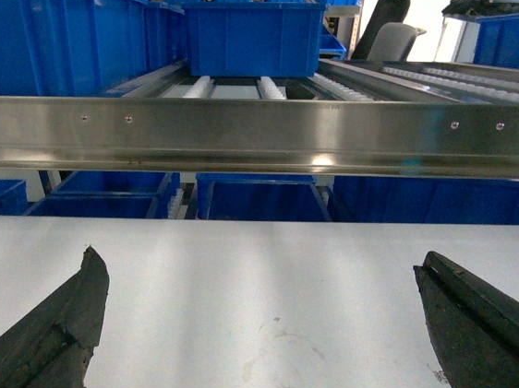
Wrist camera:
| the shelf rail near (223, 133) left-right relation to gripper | left |
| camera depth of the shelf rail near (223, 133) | 0.486 metres |
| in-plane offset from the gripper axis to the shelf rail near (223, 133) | left by 0.017 metres, then down by 0.116 metres |
